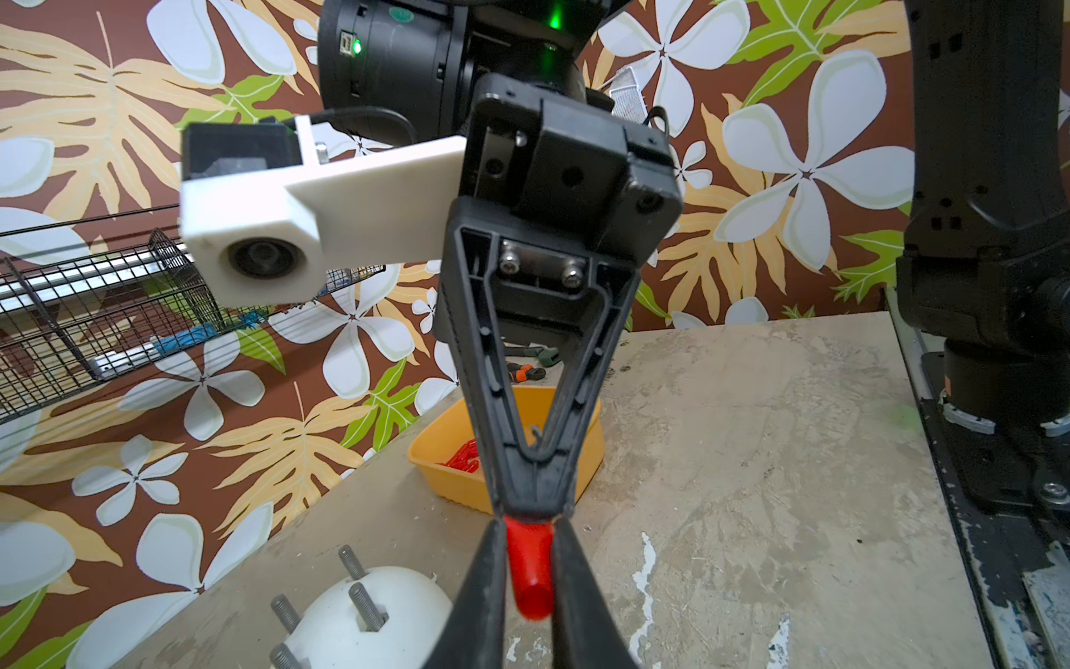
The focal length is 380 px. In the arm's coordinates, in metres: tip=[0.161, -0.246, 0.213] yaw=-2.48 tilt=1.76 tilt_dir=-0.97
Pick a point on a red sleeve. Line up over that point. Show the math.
Red sleeve: at (530, 571)
Going straight down, the gripper lands at: (531, 541)
Offset right in the image ≈ 0.001 m
Offset up in the image ≈ -0.013 m
Image right, in the arm's axes = (cos(yaw), sin(yaw)) = (cos(-2.48), sin(-2.48)) = (-0.789, -0.614)
Image up, in the arm's axes = (-sin(yaw), cos(yaw)) = (0.614, -0.789)
Move = offset right × image right + offset up × image up = 0.001 × (-0.789, -0.614) + (-0.013) × (0.614, -0.789) = (-0.009, 0.010) m
Goal = tip + move = (0.161, -0.246) + (-0.009, 0.010) = (0.152, -0.236) m
Length of the move = √((-0.009)² + 0.010²) = 0.013 m
Lined up before the move (within 0.02 m)? 0.013 < 0.02, so yes
